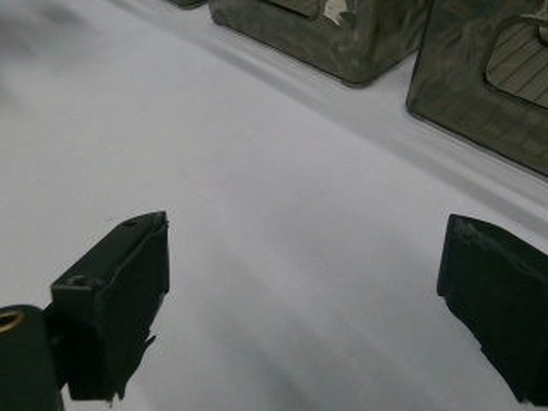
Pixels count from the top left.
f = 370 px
Where along the depth axis is the surface at 230,300, counting from the camera? (Unit: centimeters) Reply in plain English. Answer: Close to 13.9 centimetres.
For this image, determine the depth of the surface at 305,293. (Unit: centimeters) Reply in plain English. Answer: Maybe 13.9 centimetres.
Estimate the distance from the camera to the surface at 107,379. (Unit: centimeters) Reply in plain English. Answer: That's 6.5 centimetres.
Looking at this photo, what's the depth of the surface at 184,197? (Unit: centimeters) Reply in plain English. Answer: Looks like 17.4 centimetres.
From the camera's viewpoint, is the surface at 189,223 closer in than the surface at 466,357? (Y/N) Answer: N
Find the distance between the surface at 305,221 and the camera. (Unit: centimeters) Reply in plain English. Answer: I'd estimate 16.0 centimetres.
Tell me the distance between the surface at 230,300 and the surface at 466,357. (Unit: centimeters) Reply in plain English. Answer: Somewhere around 8.2 centimetres.
